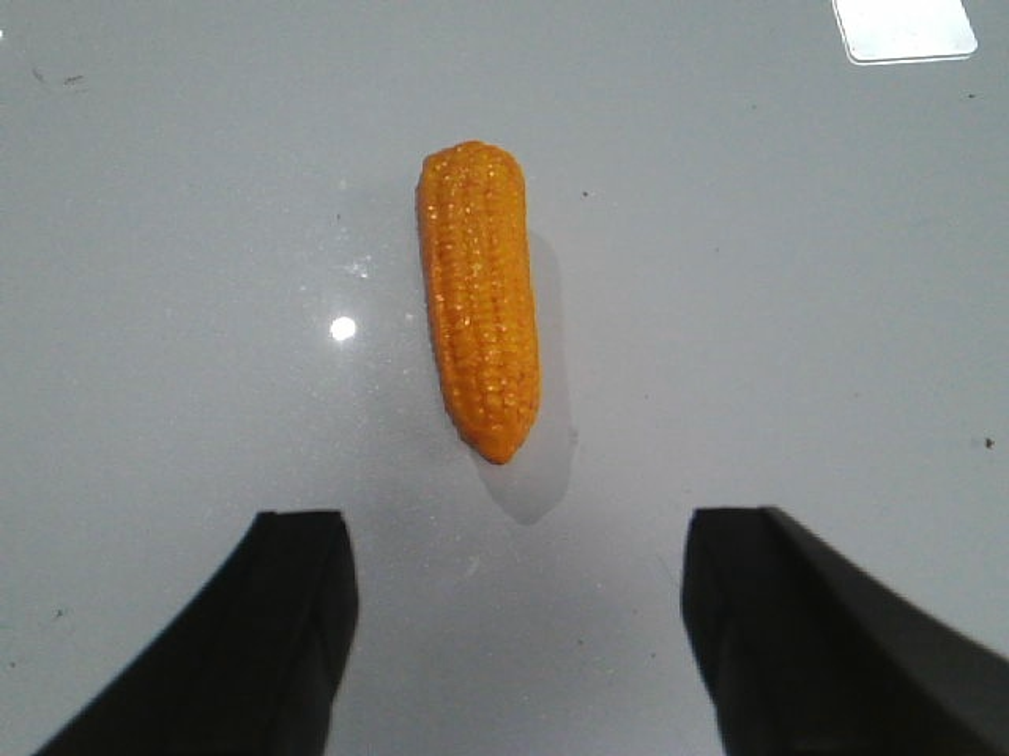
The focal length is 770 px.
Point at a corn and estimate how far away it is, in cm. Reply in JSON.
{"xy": [470, 189], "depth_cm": 30.2}
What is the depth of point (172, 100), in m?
0.397
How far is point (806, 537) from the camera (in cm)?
9.8
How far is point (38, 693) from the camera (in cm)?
27.1
